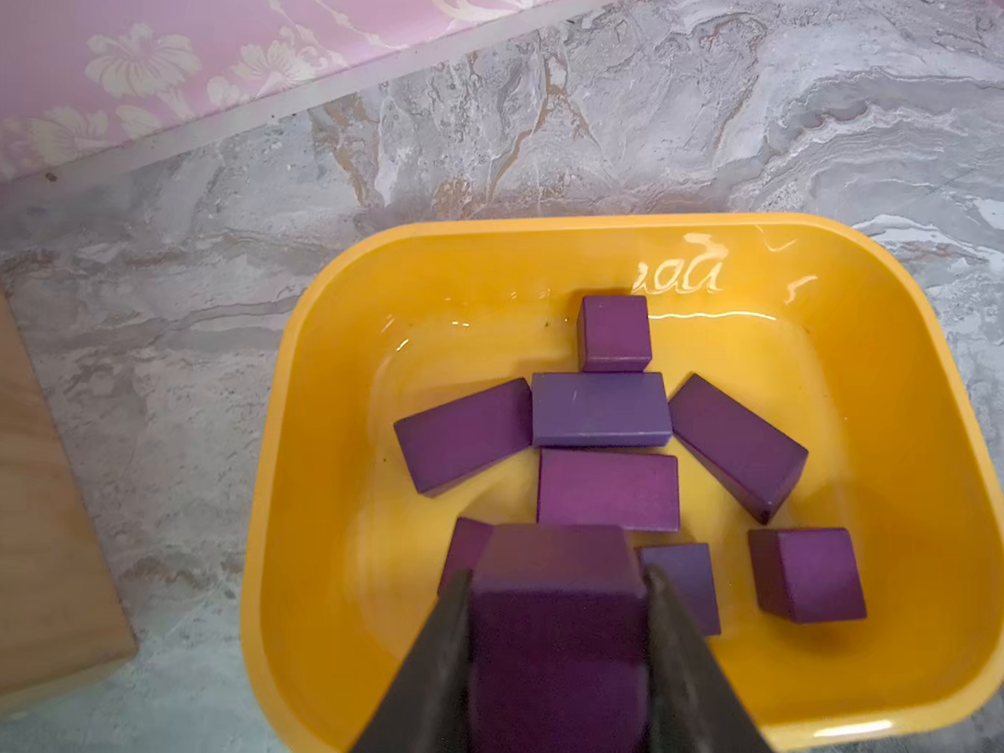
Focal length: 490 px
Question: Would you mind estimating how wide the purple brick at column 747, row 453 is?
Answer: 3.2 centimeters.

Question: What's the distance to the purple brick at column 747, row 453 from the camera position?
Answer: 21.3 centimeters.

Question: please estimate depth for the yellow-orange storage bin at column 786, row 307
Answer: 24.5 centimeters.

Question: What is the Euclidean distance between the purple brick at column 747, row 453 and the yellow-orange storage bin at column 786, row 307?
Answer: 7.5 centimeters.

